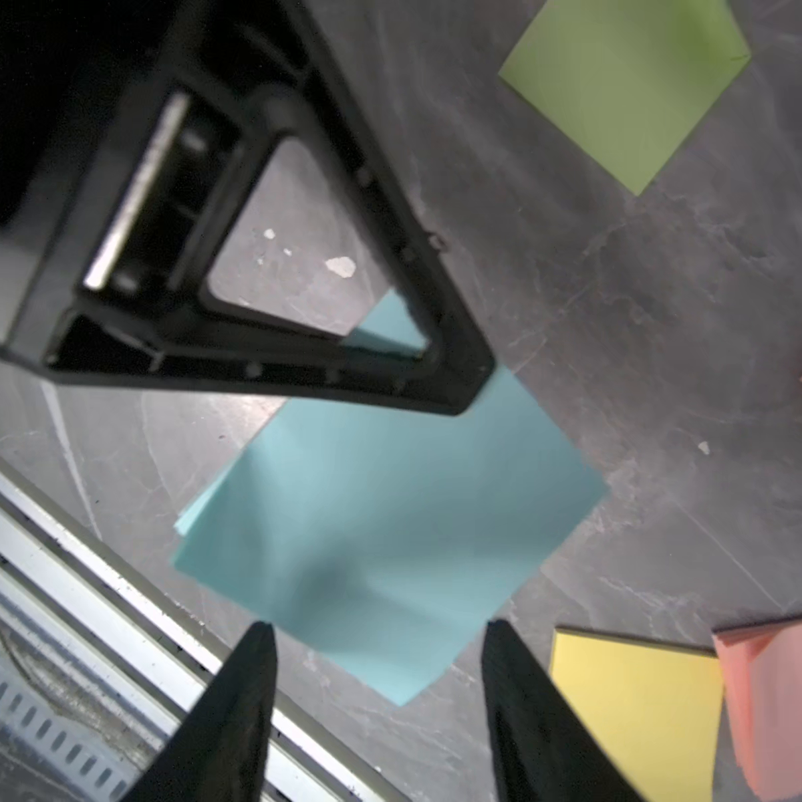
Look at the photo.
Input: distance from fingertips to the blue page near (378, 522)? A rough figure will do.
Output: The separation between the fingertips and the blue page near (378, 522) measures 1 in.
